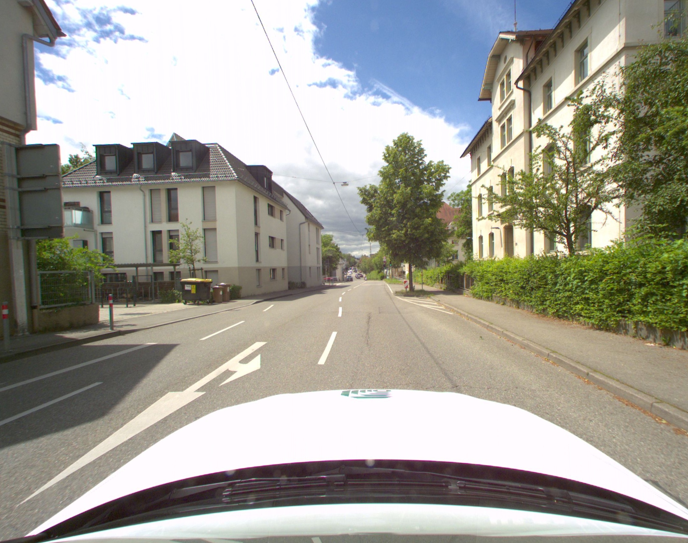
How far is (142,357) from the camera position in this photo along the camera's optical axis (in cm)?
607

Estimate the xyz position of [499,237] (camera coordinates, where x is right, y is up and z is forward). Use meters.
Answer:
(11.59, 2.49, 22.23)

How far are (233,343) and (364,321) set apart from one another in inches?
168

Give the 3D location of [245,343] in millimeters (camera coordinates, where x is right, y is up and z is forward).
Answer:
(-2157, -1589, 6952)

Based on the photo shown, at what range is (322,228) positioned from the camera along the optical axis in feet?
157

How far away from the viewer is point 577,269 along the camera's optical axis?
719 centimetres

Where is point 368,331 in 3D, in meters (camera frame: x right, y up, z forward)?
(0.68, -1.60, 8.31)

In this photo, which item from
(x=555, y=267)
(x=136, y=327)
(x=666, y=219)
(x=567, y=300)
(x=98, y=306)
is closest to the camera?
(x=666, y=219)

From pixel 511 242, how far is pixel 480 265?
7.94m

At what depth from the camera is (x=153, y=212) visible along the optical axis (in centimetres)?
2220

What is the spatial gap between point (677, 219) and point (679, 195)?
38.2 inches

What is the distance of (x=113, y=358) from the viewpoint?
19.9 feet

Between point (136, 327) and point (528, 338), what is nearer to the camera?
point (528, 338)

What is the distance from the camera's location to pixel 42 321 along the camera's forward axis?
873 centimetres

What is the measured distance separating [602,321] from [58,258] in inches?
585

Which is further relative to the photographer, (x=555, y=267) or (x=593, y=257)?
(x=555, y=267)

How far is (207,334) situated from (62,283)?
199 inches

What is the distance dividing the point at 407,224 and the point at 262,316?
467 inches

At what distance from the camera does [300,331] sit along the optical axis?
825 cm

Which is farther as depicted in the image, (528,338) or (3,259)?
(3,259)

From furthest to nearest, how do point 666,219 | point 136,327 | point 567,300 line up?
1. point 136,327
2. point 567,300
3. point 666,219

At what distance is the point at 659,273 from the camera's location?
5.01 meters

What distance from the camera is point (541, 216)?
344 inches
